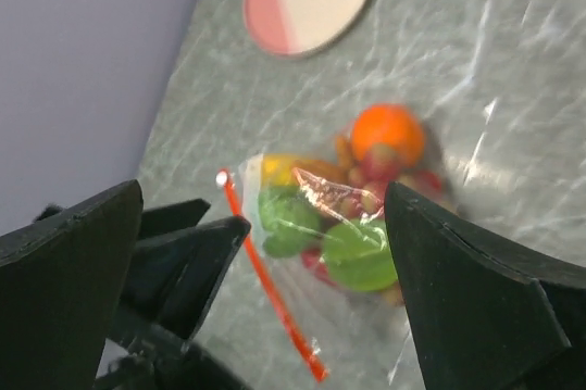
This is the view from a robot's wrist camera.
In terms of real-world dimensions, which object is larger, the green bumpy fruit at (290, 221) or the red apple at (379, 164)?
(A) the green bumpy fruit
(B) the red apple
A

The red apple is fixed in place; which horizontal direction should the green bumpy fruit at (290, 221) be shifted to reach it?
(A) right
(B) left
A

